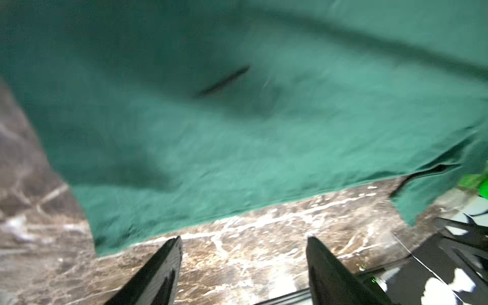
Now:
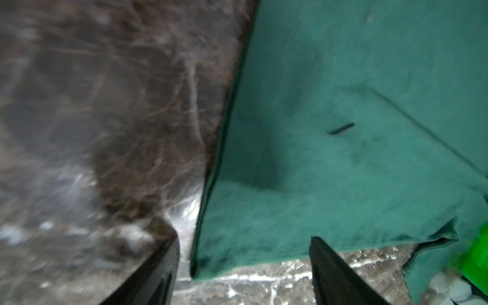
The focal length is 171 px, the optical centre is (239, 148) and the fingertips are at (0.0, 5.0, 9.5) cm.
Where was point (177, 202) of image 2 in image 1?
[42, 198]
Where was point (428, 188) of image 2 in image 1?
[416, 117]
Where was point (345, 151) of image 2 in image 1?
[243, 107]
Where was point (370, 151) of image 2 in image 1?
[293, 95]
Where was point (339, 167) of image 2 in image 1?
[244, 126]
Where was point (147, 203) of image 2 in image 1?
[7, 206]
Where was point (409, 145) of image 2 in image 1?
[363, 74]
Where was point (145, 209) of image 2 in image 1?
[9, 210]
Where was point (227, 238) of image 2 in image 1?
[124, 217]
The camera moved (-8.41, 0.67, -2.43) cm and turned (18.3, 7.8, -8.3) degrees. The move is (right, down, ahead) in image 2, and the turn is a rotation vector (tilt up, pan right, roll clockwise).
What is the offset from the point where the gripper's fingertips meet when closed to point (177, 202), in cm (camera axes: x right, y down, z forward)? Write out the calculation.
Same point in image 1: (42, 198)
Lens distortion: small
Corrected for the turn = (42, 198) rotated by (-18.3, -7.8, 8.3) degrees = (-75, 240)
Shift in x = -75 − 177 = -252 px
Pixels from centre = -75 − 239 = -314 px
Depth = (focal length × move right − pixels from centre × move ahead) / shift = (171 × (-8.41) − (-314) × (-2.43)) / (-252) = (-1438.11 − 763.02) / (-252) = -2201.13 / (-252) = 8.7 cm
Right of the camera ≈ -3.2 cm
Down from the camera ≈ 2.6 cm
From the fingertips = (right, down, depth) − fingertips = (-3.2, 2.6, 8.7) − (0.0, 5.0, 9.5) = (-3.2, -2.4, -0.8) cm
Would the fingertips close on that exact spot? no
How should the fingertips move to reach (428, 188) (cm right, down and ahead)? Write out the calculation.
Same point in image 1: (416, 117)
Lens distortion: small
Corrected for the turn = (416, 117) rotated by (-18.3, -7.8, 8.3) degrees = (374, 194)
Shift in x = 374 − 428 = -54 px
Pixels from centre = 374 − 239 = 135 px
Depth = (focal length × move right − pixels from centre × move ahead) / shift = (171 × (-8.41) − 135 × (-2.43)) / (-54) = (-1438.11 − (-328.05)) / (-54) = -1110.06 / (-54) = 20.6 cm
Right of the camera ≈ 22.9 cm
Down from the camera ≈ 4.6 cm
From the fingertips = (right, down, depth) − fingertips = (22.9, 4.6, 20.6) − (0.0, 5.0, 9.5) = (22.9, -0.4, 11.1) cm
Would the fingertips close on that exact spot? no
